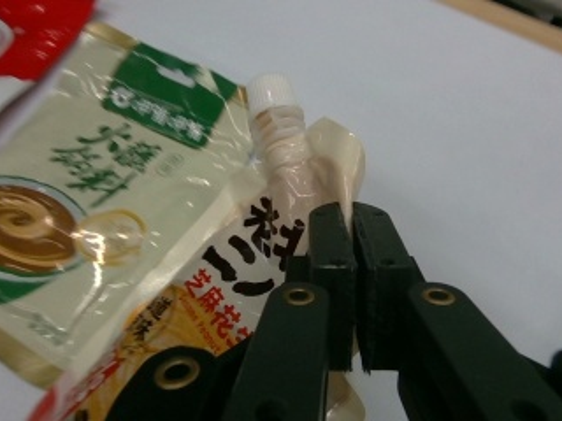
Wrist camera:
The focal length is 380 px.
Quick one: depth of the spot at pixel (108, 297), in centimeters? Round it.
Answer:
Maybe 17 centimeters.
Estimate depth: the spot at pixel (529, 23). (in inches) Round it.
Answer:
That's 14 inches.
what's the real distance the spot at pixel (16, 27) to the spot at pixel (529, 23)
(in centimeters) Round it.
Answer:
Around 44 centimeters, point to point.
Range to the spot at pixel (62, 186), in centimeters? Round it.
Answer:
Estimated at 19 centimeters.
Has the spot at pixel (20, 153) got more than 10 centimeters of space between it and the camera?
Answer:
Yes
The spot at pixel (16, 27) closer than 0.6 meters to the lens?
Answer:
Yes
